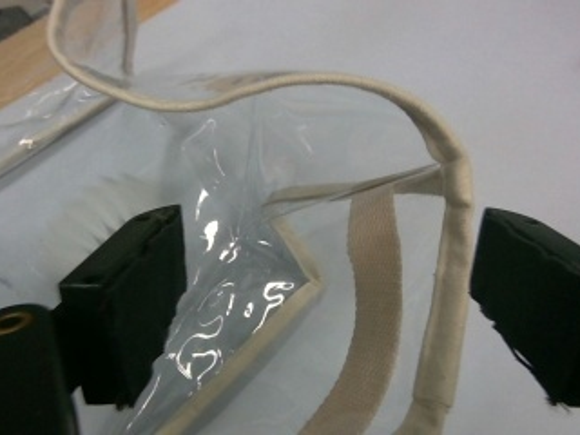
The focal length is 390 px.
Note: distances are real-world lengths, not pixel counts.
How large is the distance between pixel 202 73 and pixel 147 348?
1.031 feet

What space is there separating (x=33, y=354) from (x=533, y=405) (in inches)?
11.43

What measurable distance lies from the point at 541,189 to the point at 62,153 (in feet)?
1.250

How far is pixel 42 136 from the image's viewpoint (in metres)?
0.319

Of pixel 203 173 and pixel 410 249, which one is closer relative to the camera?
pixel 410 249

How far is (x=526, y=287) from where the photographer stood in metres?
0.079

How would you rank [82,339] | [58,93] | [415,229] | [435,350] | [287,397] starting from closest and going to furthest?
[82,339]
[435,350]
[287,397]
[415,229]
[58,93]

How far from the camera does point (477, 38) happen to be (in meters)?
0.364

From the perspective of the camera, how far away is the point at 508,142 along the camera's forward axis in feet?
1.057

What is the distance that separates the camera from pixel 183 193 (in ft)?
0.982

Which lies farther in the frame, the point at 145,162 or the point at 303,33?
the point at 303,33

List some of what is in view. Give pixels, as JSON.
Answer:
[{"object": "clear plastic bag", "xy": [236, 272]}]

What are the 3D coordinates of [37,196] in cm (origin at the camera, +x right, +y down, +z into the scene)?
(-19.3, -1.6, 30.1)

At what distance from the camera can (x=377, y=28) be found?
369mm

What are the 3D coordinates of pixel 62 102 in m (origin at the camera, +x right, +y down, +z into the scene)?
(-0.192, -0.097, 0.332)

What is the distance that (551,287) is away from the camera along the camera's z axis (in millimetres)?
72

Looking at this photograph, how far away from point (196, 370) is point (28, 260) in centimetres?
14.7

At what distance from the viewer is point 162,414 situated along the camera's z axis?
24.1 cm
